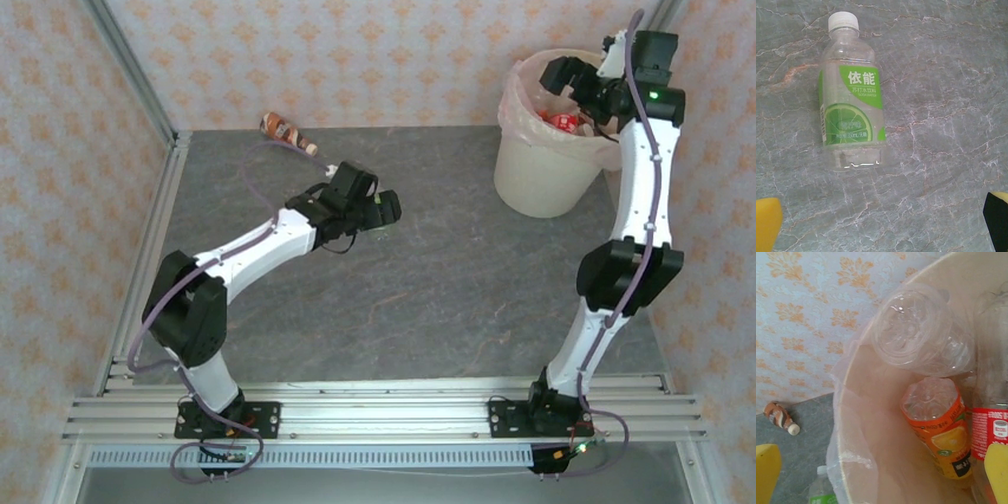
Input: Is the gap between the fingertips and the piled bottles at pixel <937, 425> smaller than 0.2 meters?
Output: yes
